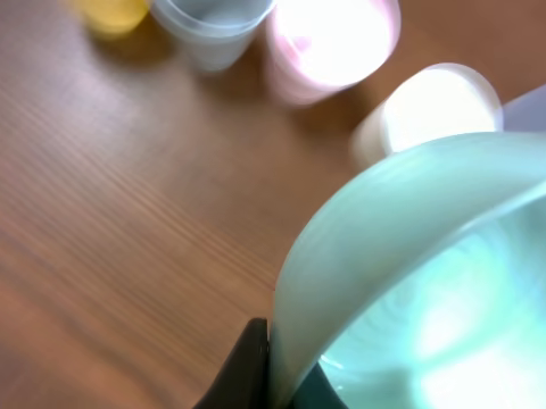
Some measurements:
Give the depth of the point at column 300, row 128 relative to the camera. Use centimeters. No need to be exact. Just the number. 31
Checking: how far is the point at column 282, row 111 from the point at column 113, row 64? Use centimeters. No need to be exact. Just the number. 14
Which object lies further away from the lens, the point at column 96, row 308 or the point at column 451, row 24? point at column 451, row 24
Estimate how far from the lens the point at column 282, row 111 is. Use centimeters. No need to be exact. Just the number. 31
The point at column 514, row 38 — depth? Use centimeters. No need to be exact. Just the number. 35
